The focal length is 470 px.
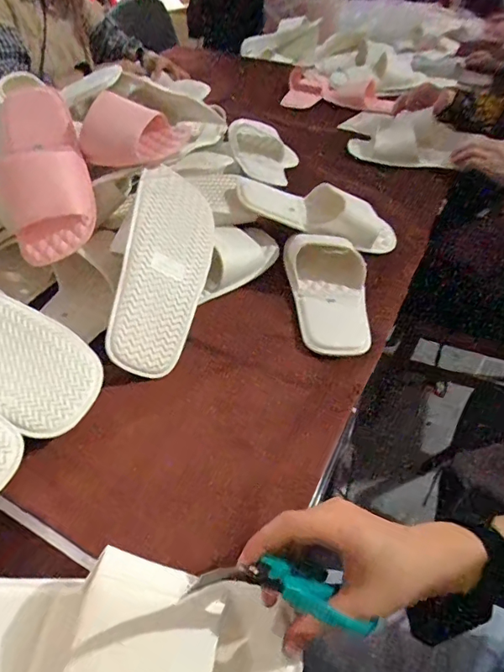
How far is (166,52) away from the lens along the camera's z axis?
90.93 inches

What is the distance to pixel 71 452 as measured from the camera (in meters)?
0.441

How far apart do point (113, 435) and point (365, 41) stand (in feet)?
4.000

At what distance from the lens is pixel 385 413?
128.0 centimetres

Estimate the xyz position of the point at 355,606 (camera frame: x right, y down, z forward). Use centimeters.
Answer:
(6.6, 17.3, 30.1)

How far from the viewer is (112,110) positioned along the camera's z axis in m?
0.574

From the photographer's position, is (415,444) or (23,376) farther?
(415,444)

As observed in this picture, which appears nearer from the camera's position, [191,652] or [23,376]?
[191,652]

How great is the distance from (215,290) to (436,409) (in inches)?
34.44

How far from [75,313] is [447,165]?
0.762 meters

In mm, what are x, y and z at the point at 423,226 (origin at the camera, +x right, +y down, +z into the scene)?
(414, -264, 1133)

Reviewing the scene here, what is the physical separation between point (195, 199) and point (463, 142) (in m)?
0.621

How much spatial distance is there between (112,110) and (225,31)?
1.606 meters

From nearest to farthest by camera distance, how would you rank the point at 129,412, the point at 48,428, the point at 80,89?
the point at 48,428, the point at 129,412, the point at 80,89

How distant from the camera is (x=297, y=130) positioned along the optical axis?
1109 mm

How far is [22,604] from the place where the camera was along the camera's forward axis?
0.333 meters

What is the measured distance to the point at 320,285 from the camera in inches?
24.28

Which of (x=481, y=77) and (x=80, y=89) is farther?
(x=481, y=77)

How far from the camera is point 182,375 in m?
0.528

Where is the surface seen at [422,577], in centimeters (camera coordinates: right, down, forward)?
(11.4, 16.0, 31.2)

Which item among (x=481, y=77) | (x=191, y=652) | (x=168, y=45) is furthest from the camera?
(x=168, y=45)

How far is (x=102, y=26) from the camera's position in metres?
1.282

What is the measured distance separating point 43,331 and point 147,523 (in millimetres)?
220
